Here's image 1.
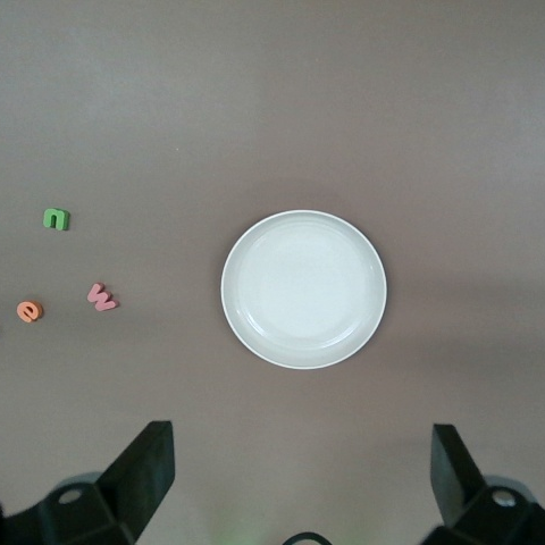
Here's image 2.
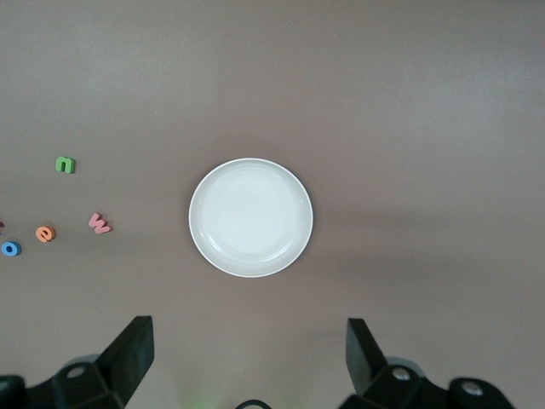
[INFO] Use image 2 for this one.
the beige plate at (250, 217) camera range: 547 millimetres
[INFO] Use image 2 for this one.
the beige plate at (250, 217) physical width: 200 millimetres
